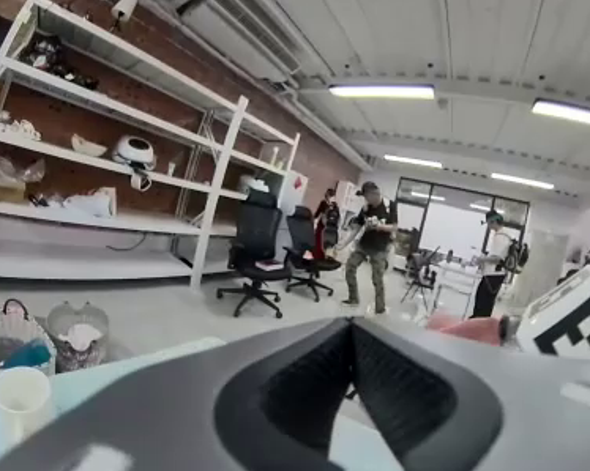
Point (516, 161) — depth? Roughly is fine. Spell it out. two hundred seventy-nine centimetres
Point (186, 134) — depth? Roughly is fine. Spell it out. one hundred ninety centimetres
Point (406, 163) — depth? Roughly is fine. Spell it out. four hundred seventy-two centimetres
